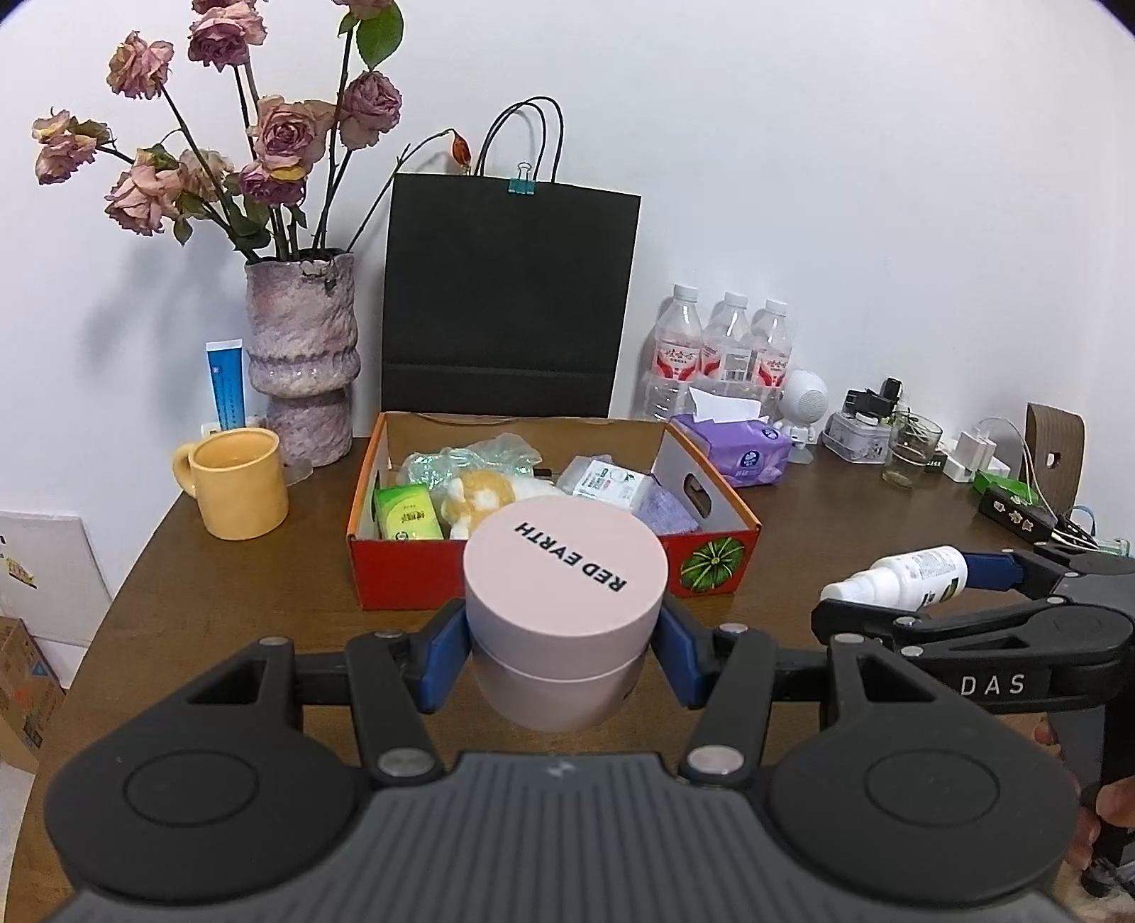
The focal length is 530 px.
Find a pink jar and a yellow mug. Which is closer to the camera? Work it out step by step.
Pink jar: pixel (566, 604), depth ≈ 12.2 cm
Yellow mug: pixel (238, 483), depth ≈ 41.3 cm
Compare the depths: 12.2 < 41.3
Answer: pink jar
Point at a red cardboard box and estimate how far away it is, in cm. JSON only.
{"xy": [398, 576], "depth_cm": 37.4}
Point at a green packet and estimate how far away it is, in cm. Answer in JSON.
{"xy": [405, 515], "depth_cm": 45.1}
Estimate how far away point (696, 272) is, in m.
0.67
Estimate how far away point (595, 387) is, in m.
0.58
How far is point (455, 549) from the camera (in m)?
0.37
